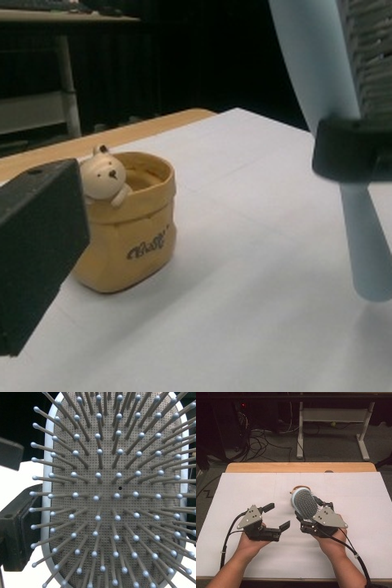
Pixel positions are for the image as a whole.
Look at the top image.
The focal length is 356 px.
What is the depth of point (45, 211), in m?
0.075
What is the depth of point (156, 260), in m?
0.264
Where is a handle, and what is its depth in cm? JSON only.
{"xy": [368, 252], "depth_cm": 20.3}
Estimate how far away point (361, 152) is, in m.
0.118
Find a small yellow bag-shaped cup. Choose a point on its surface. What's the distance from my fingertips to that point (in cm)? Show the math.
Where the fingertips would meet: pixel (249, 181), depth ≈ 10.8 cm
Small yellow bag-shaped cup: pixel (128, 224), depth ≈ 23.2 cm
Forward = object depth - fingertip depth = 23.2 - 10.8 = 12.4 cm
Right of the fingertips ≈ -7.4 cm
Down from the fingertips ≈ 2.3 cm
Distance = √(forward² + right² + down²) = √(12.4² + (-7.4)² + 2.3²) = 14.6 cm
